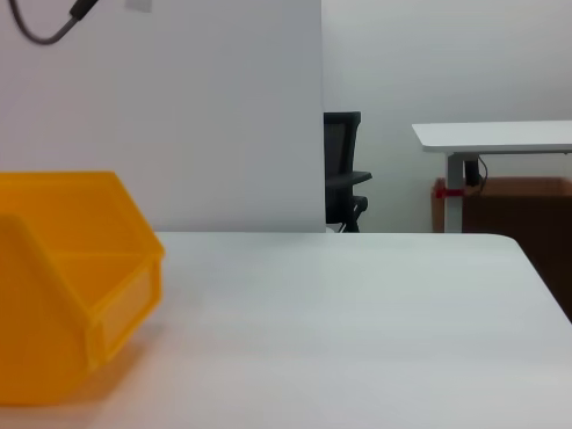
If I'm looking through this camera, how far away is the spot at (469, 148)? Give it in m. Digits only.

1.98

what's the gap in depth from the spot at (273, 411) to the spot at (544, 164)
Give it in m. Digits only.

2.40

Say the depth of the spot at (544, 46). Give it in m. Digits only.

2.61

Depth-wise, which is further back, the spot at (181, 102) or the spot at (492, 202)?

spot at (492, 202)

